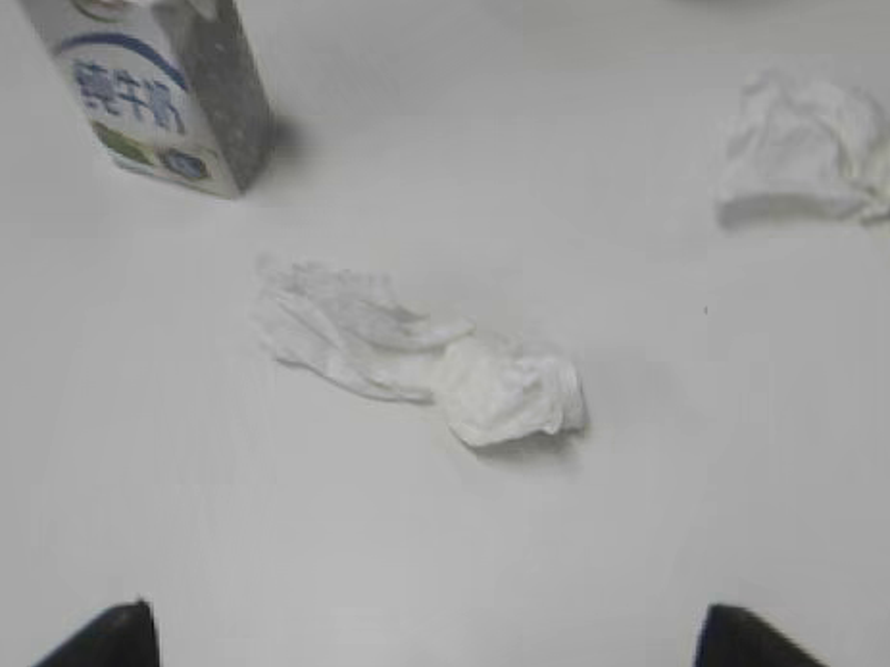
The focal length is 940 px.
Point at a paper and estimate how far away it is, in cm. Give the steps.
Pixel: (337, 323)
Edge pixels: (261, 291), (581, 427)
Size in the image = √((581 − 261)² + (427 − 291)²) = 348 px
Real size ≈ 12.8 cm
Distance = focal length × real size / size in the image = 940 × 12.8 / 348 = 34.6 cm
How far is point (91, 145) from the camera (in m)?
0.385
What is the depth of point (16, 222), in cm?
37.5
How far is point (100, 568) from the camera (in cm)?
32.0
